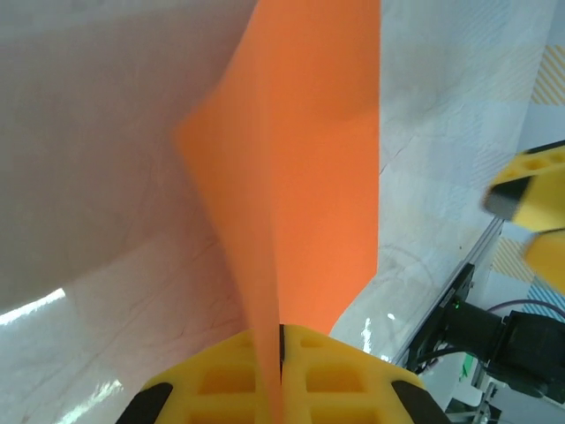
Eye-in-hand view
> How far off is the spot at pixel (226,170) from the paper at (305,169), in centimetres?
Estimated: 4.5 cm.
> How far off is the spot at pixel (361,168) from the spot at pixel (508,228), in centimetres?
Estimated: 64.0 cm.
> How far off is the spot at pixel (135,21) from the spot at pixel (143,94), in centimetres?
Estimated: 1.8 cm.
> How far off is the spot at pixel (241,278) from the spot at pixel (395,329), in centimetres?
Estimated: 25.0 cm.
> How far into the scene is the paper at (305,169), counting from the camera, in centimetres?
Around 15.5 cm.
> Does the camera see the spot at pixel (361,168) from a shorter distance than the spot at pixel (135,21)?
No
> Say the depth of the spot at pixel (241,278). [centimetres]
Around 14.6 cm.
